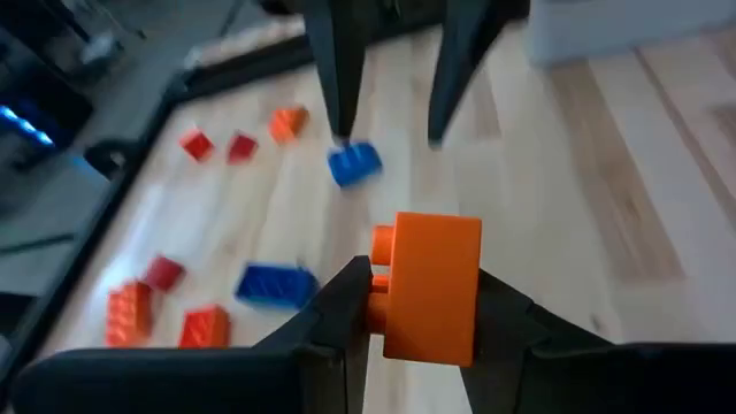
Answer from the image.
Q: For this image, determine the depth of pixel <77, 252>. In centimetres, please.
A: 44.7
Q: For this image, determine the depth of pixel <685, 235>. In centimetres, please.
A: 24.0
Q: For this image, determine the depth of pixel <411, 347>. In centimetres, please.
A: 7.8
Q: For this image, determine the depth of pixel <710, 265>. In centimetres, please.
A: 22.5
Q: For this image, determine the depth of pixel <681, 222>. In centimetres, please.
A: 24.5
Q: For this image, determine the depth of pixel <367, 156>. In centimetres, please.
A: 36.3
